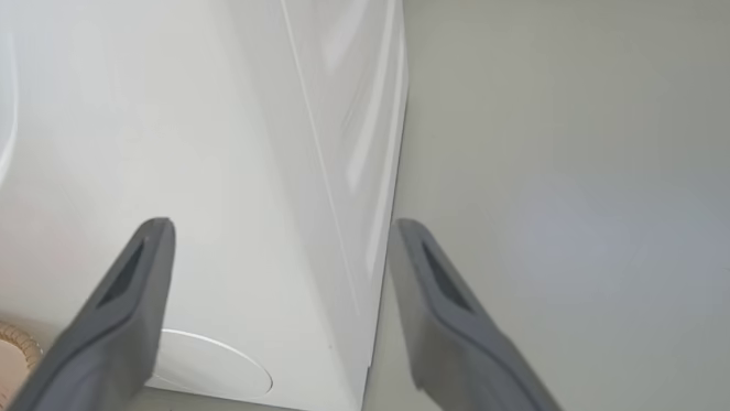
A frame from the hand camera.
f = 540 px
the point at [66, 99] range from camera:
7.2 inches
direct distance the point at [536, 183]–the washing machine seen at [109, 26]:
17.7 inches
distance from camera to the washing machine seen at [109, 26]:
6.1 inches
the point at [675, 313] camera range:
17.2 inches
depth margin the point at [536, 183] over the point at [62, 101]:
14.0 inches
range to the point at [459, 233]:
19.9 inches
